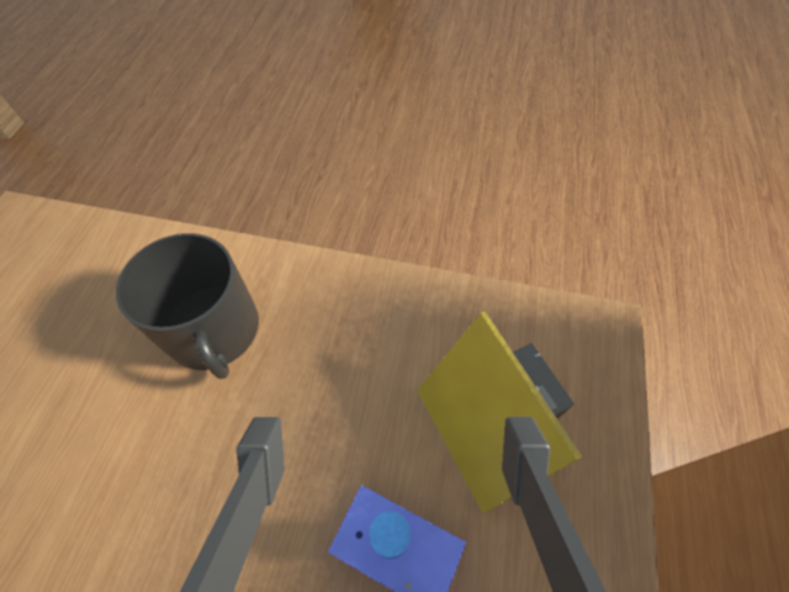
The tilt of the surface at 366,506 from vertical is 90 deg.
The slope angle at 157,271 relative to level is 90 deg.
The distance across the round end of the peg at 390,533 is 1.0 inches.
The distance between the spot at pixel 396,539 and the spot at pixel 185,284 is 12.1 inches.
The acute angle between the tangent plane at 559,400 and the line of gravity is 90 deg.
